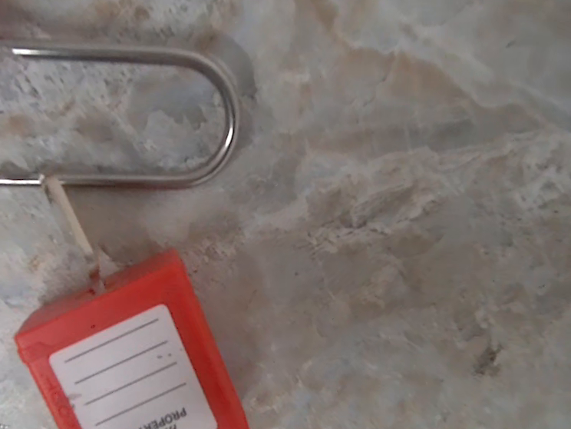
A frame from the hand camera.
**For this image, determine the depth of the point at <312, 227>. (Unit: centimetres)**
13.4

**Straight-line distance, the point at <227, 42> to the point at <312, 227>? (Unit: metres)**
0.047

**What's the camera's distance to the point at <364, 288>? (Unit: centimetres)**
13.9

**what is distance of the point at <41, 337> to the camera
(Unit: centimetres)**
10.0

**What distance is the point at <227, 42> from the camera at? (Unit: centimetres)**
12.6

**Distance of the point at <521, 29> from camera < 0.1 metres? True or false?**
false

